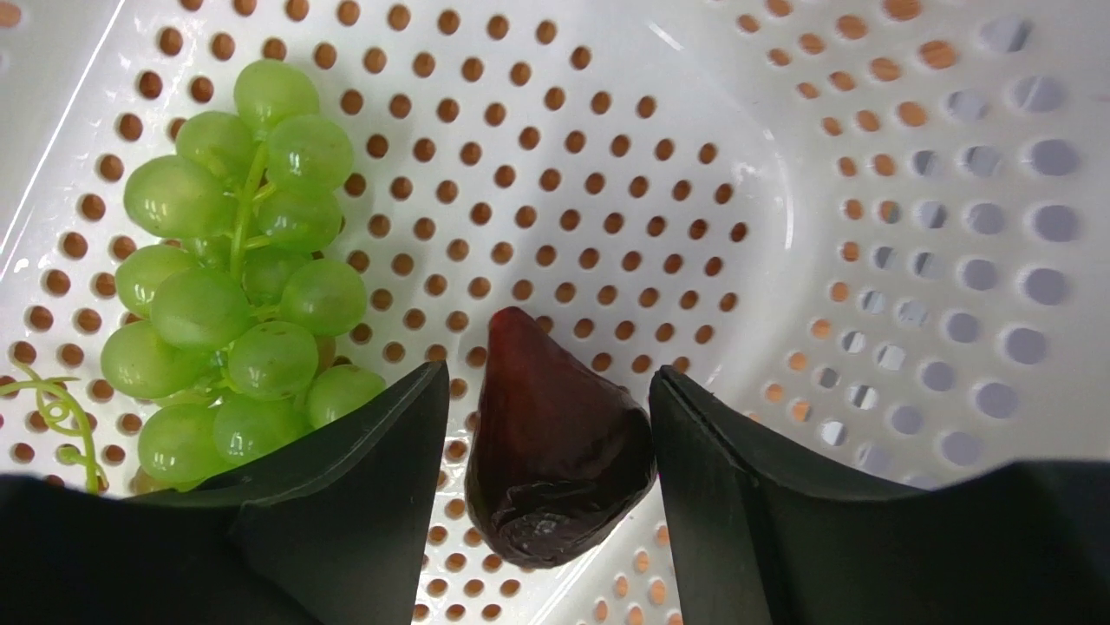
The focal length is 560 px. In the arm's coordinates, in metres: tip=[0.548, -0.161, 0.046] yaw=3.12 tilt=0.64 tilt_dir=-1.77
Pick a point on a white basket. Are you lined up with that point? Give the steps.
White basket: at (853, 141)
Where the gripper would land if lowered vertically: (545, 375)
Offset right in the image ≈ 0.073 m
Offset up in the image ≈ 0.059 m
Image right, in the arm's axes = (cos(yaw), sin(yaw)) = (cos(3.12), sin(3.12)) = (-1.000, 0.022)
Image up, in the arm's axes = (-sin(yaw), cos(yaw)) = (-0.022, -1.000)
Move = offset right × image right + offset up × image up = 0.073 × (-1.000, 0.022) + 0.059 × (-0.022, -1.000) = (-0.074, -0.057) m
Target = tip + move = (0.548, -0.161) + (-0.074, -0.057) = (0.474, -0.218) m
Length of the move = √((-0.074)² + (-0.057)²) = 0.093 m
Lined up (within 0.02 m)? 0.093 ≥ 0.02, so no
